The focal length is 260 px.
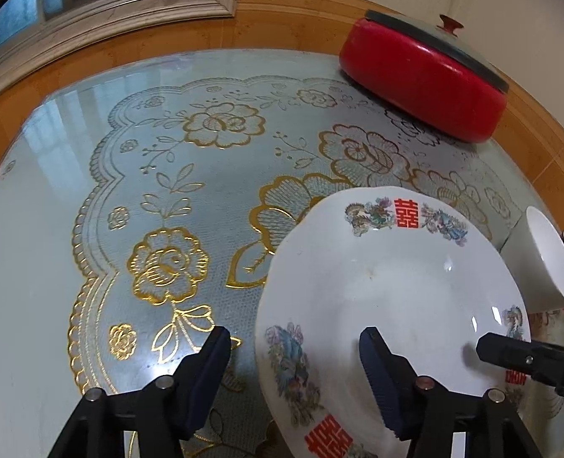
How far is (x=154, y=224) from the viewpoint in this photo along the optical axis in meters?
0.170

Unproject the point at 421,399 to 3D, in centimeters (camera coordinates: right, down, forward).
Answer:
(4.3, 5.2, 5.9)

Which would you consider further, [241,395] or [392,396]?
[241,395]

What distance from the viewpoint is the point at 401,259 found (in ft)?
0.528

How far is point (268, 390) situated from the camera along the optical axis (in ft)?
0.281

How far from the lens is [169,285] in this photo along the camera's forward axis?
5.74 inches

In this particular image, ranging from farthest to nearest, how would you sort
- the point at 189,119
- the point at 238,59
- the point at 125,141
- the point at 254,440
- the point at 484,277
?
the point at 238,59 > the point at 189,119 > the point at 125,141 > the point at 484,277 > the point at 254,440

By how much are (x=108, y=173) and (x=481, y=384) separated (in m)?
0.349

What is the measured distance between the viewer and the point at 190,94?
0.287 meters

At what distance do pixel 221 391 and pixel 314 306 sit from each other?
0.068 metres

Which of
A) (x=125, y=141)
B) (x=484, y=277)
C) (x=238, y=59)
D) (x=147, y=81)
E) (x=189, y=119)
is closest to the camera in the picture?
(x=484, y=277)

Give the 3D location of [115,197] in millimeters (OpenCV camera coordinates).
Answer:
(-136, -30, 179)

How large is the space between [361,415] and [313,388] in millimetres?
36

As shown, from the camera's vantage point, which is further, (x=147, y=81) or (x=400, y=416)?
(x=147, y=81)

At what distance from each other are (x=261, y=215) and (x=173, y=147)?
116mm

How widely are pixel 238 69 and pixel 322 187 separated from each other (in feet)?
0.925

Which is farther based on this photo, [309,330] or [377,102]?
[377,102]

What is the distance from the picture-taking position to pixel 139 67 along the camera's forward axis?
0.354 meters

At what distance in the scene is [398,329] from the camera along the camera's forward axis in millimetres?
141

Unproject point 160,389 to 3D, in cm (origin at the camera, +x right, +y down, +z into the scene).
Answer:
(-4.0, 5.0, 6.5)

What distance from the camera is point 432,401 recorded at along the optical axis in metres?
0.055

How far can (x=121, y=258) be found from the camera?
0.151 m

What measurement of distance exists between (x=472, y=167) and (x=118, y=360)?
45.7cm
